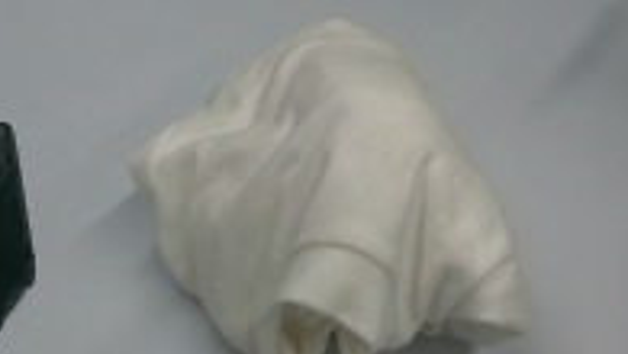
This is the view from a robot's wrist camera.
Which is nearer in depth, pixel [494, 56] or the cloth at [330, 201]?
The cloth at [330, 201].
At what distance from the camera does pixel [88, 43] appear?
390 millimeters.
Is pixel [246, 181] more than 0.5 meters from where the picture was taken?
No.
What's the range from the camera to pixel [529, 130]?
361 millimeters.
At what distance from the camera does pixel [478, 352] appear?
264 millimeters.
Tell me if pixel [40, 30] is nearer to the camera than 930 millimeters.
Yes.
